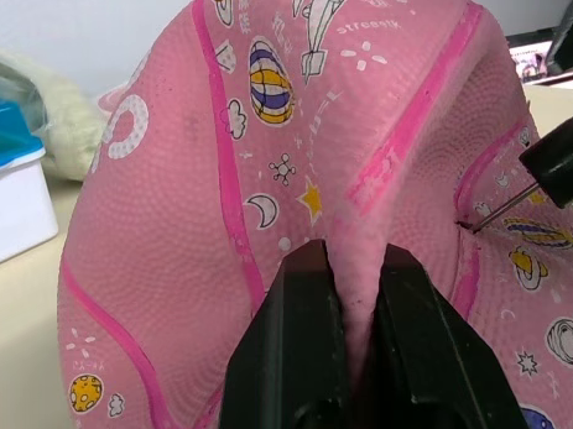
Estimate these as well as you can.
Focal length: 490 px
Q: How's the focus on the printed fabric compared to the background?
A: Fabric mostly sharp, background blurry
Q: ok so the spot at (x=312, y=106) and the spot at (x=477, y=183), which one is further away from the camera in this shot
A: The spot at (x=477, y=183).
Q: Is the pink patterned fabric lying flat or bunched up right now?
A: It's bunched up and pinched between the black gripper fingers.
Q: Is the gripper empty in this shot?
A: No, it's holding fabric
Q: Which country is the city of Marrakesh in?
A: Morocco
